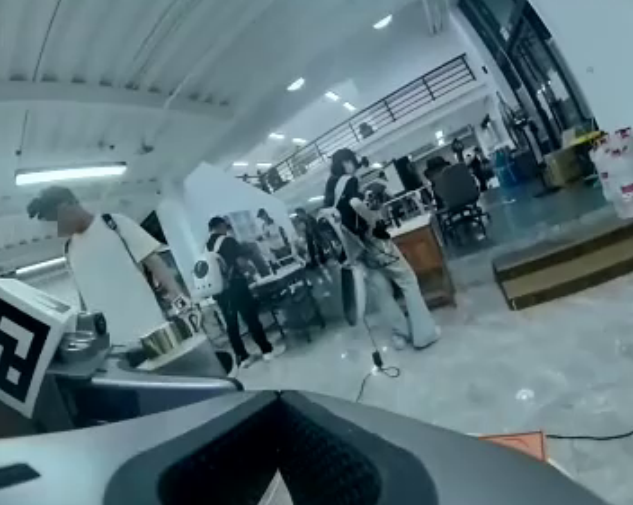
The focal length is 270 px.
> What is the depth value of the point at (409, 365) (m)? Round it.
~1.68 metres
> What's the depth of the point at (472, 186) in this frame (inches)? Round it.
~103 inches
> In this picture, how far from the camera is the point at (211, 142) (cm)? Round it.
~333 centimetres
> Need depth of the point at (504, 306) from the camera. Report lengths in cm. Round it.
~182 centimetres
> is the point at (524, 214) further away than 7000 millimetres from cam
no
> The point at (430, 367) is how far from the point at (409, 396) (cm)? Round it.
~27 centimetres
